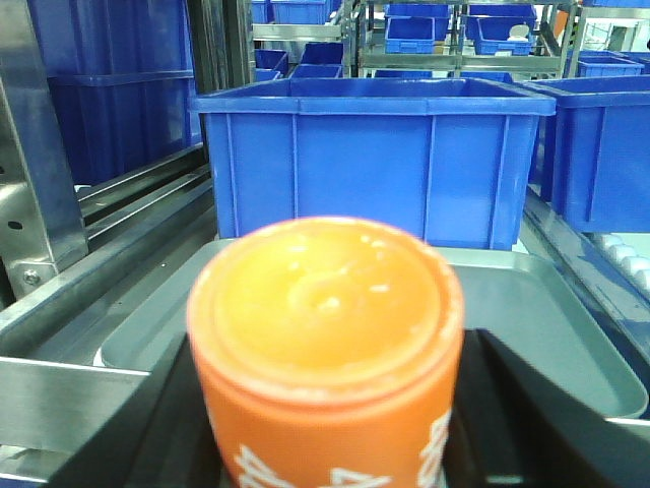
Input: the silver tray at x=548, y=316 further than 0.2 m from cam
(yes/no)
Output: yes
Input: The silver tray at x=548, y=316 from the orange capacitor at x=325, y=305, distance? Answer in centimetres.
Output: 39.6
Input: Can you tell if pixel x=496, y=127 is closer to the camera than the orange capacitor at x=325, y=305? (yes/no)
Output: no
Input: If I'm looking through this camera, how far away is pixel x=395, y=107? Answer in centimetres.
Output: 47.6
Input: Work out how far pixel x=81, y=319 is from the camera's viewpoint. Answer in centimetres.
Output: 43.8
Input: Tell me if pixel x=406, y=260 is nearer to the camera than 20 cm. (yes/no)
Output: yes
